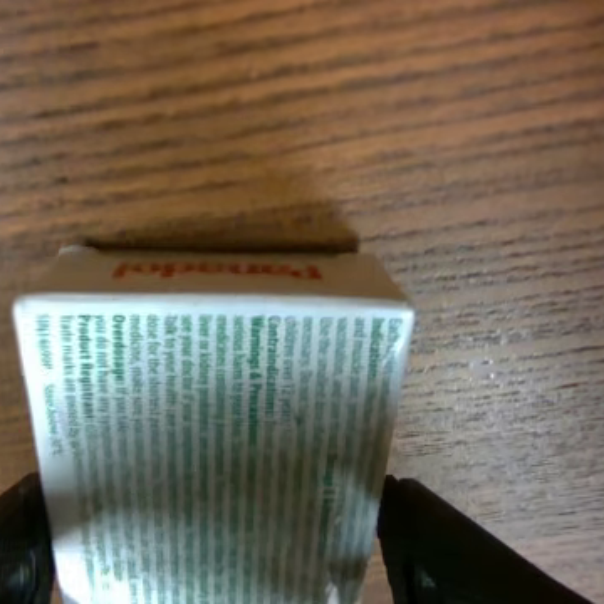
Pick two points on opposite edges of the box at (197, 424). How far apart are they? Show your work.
Physical size ~ 4.9 cm
Opposite edges: (31, 424), (395, 424)
Apparent size = 395 - 31 = 364 px
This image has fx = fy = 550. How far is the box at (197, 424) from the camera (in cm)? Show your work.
Depth = focal length * physical size / apparent size = 550 * 4.9 / 364 = 7.4 cm
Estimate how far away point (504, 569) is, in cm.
6.1
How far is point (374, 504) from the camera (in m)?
0.079
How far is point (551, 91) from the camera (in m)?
0.084
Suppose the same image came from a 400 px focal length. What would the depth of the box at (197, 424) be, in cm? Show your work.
Depth = focal length * physical size / apparent size = 400 * 4.9 / 364 = 5.4 cm
